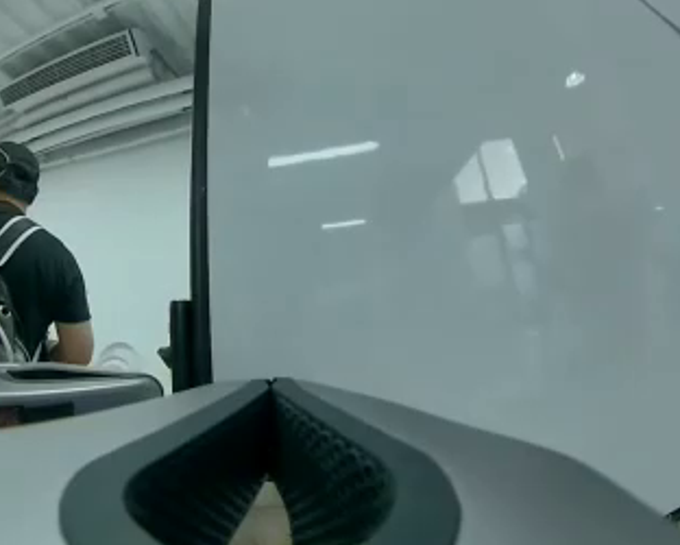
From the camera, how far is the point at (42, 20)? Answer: Roughly 110.7 cm
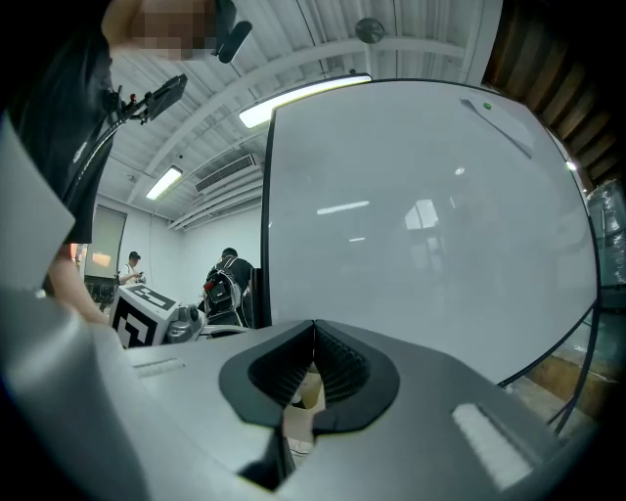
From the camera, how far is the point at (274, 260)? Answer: Roughly 29.5 cm
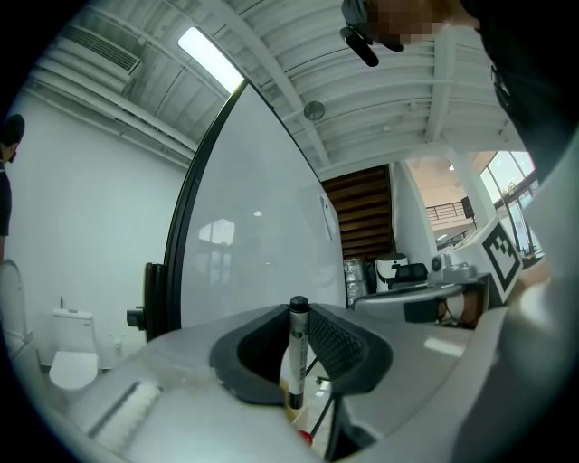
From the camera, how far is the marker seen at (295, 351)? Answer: Roughly 9.9 cm
